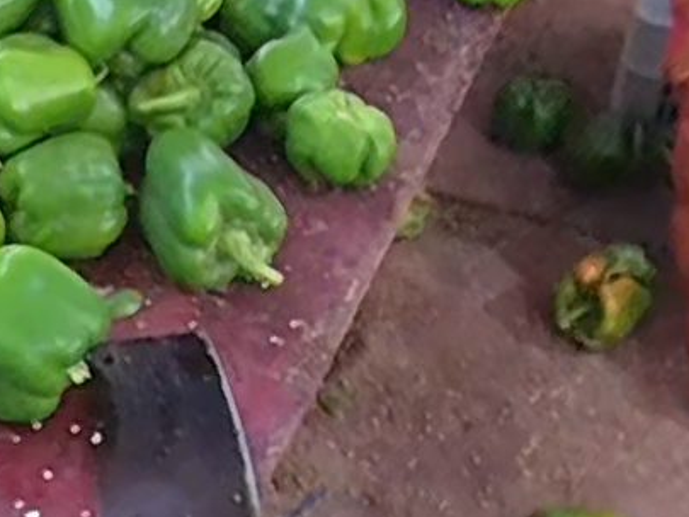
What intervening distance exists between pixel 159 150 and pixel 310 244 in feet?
0.427

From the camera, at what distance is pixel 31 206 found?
2.282ft

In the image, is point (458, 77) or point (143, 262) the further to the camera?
point (458, 77)

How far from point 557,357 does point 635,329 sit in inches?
3.56

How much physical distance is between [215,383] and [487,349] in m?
0.563

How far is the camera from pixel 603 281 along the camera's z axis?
3.736 ft

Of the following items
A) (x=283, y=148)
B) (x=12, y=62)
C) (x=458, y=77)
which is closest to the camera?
(x=12, y=62)

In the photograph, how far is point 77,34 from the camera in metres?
0.741

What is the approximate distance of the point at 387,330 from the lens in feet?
3.833

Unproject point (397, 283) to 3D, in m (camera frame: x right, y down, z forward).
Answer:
(0.063, 0.030, 1.234)

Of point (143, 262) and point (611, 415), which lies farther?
point (611, 415)

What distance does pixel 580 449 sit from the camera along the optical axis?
103.9cm

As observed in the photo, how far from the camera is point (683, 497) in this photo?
100.5 cm

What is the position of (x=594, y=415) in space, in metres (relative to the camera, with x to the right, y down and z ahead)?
(0.259, 0.164, 1.080)

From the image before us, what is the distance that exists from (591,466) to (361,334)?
0.942 feet

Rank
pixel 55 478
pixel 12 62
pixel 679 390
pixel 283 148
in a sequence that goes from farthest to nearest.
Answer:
pixel 679 390 > pixel 283 148 > pixel 12 62 > pixel 55 478

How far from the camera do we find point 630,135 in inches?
55.35

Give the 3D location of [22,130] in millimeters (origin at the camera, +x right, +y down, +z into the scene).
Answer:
(-216, -87, 676)

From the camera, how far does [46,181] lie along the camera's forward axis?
2.261 ft

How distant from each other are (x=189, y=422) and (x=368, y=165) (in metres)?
0.268

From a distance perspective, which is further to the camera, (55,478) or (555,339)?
(555,339)

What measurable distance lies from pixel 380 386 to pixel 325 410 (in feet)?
0.247

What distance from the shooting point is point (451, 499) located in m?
0.987
